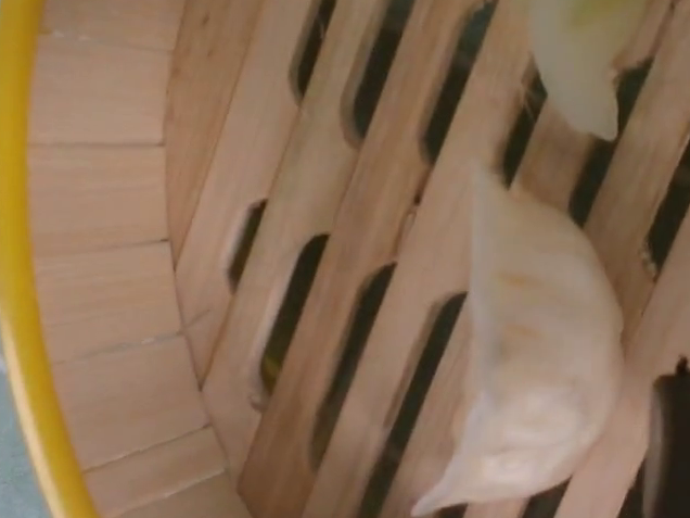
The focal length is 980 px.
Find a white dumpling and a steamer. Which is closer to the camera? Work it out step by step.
White dumpling: pixel (541, 299), depth ≈ 15.6 cm
Steamer: pixel (262, 71), depth ≈ 18.7 cm
Depths: 15.6 < 18.7
Closer: white dumpling
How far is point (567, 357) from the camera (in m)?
0.15
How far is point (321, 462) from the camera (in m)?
0.19
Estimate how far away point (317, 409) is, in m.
0.19
